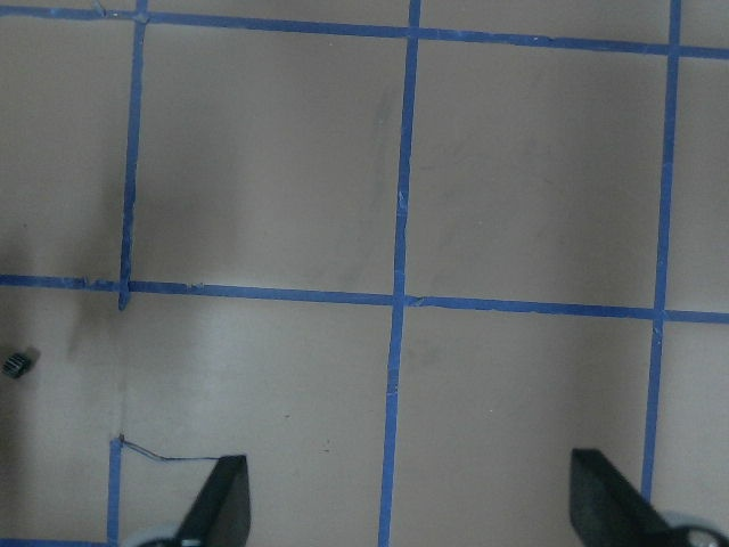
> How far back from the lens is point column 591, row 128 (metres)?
0.478 metres or so.
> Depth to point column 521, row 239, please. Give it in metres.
Approximately 0.479 metres.
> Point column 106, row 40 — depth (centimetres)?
That's 46.9 centimetres.
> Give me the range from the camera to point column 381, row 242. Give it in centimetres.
47.7 centimetres from the camera.
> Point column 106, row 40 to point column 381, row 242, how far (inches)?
I'd say 11.9 inches.
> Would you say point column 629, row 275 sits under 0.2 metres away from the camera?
Nope
